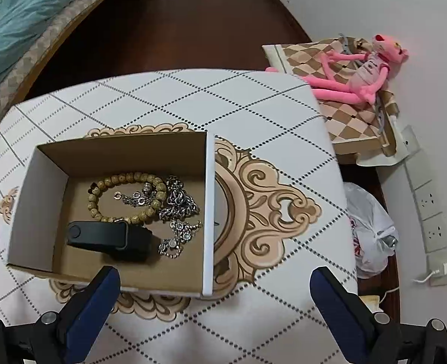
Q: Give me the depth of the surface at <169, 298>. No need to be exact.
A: about 19 centimetres
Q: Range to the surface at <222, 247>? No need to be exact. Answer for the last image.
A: about 21 centimetres
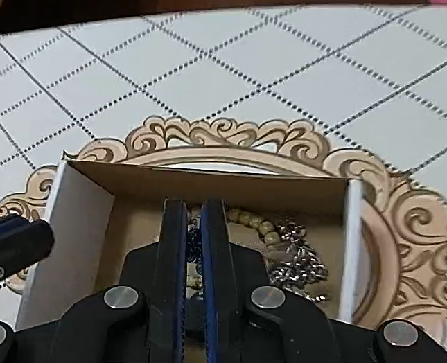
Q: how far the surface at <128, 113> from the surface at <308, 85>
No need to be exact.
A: about 15 centimetres
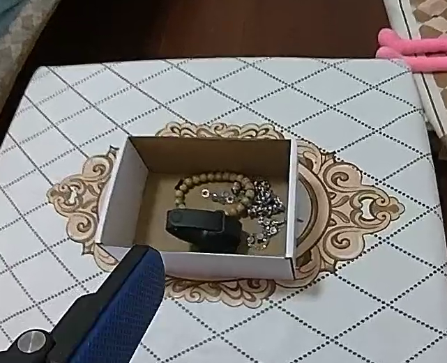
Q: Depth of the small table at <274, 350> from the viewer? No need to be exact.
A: about 38 centimetres
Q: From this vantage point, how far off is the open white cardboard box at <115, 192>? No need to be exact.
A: about 42 centimetres
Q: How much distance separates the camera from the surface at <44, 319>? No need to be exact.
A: about 44 centimetres
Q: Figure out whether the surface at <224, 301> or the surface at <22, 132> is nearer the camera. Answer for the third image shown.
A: the surface at <224, 301>
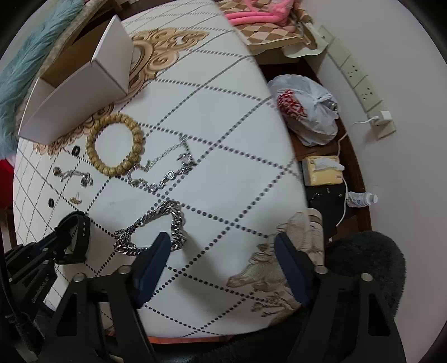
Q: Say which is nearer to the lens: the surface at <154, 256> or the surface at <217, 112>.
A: the surface at <154, 256>
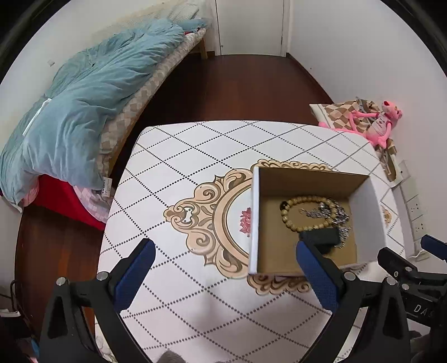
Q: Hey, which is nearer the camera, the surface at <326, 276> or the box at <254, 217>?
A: the surface at <326, 276>
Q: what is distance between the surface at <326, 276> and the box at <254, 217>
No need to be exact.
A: about 10 centimetres
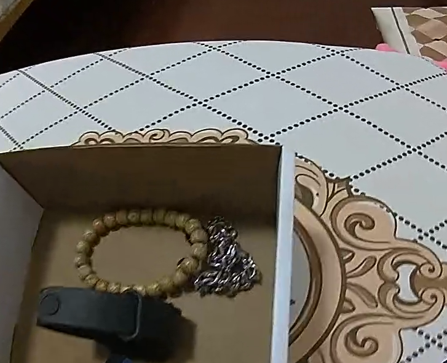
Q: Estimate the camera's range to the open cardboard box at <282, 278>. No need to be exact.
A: about 14 centimetres
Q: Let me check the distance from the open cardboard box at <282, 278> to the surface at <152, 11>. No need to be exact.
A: about 126 centimetres
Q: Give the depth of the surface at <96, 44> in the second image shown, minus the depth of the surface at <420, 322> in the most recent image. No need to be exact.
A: 20 centimetres
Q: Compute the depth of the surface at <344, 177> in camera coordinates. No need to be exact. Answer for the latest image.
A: about 24 centimetres
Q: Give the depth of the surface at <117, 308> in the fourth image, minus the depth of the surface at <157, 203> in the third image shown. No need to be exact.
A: -43 centimetres
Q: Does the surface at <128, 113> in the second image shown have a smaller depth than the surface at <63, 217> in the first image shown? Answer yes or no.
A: no
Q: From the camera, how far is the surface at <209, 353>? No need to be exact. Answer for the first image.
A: about 16 centimetres
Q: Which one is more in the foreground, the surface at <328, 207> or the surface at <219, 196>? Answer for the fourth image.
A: the surface at <219, 196>
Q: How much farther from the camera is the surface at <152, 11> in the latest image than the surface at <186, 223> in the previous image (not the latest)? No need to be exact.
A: 96 centimetres
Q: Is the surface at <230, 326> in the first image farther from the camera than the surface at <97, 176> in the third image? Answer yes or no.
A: no
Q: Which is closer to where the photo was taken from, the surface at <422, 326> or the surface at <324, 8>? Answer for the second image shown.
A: the surface at <422, 326>
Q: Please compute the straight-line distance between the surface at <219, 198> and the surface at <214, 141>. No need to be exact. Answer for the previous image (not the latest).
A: about 12 centimetres
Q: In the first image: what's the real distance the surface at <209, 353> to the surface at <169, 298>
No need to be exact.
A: about 6 centimetres
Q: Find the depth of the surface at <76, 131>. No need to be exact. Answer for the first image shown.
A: about 27 centimetres
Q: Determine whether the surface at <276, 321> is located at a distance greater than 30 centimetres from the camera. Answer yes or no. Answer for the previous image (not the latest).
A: no
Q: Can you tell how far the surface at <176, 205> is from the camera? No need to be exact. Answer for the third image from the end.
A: about 14 centimetres
